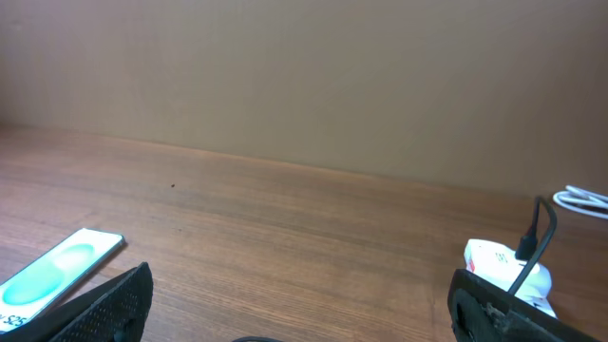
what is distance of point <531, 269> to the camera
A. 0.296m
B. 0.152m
A. 0.296m
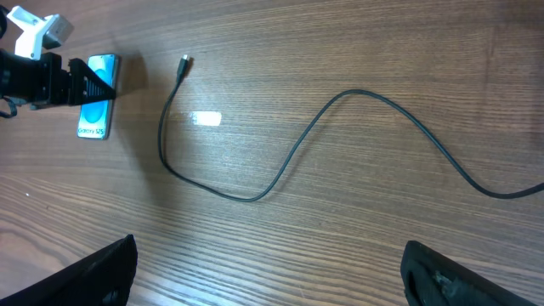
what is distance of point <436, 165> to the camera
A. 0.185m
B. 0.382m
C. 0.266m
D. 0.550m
C. 0.266m
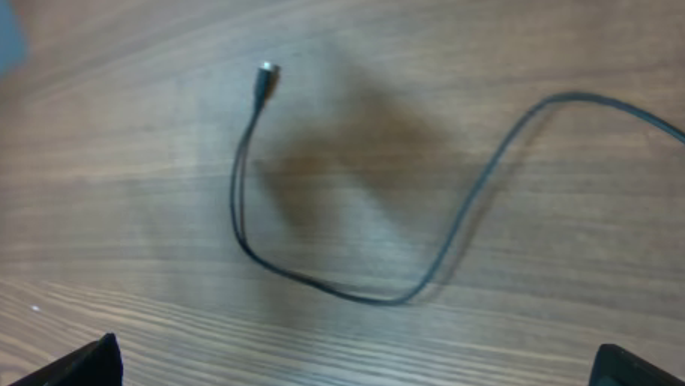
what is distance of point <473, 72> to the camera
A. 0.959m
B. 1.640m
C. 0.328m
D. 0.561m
C. 0.328m
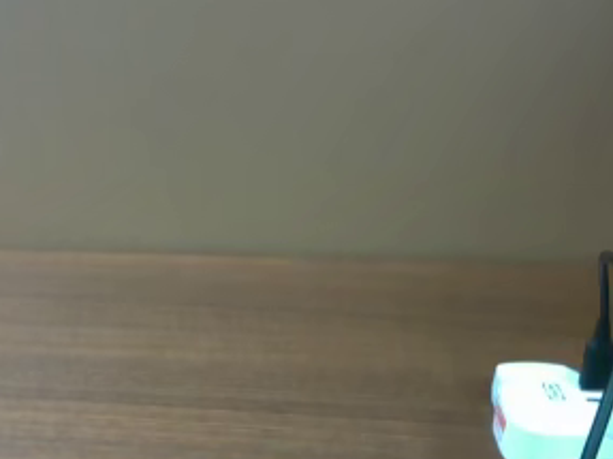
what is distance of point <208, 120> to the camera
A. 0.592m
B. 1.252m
A. 0.592m
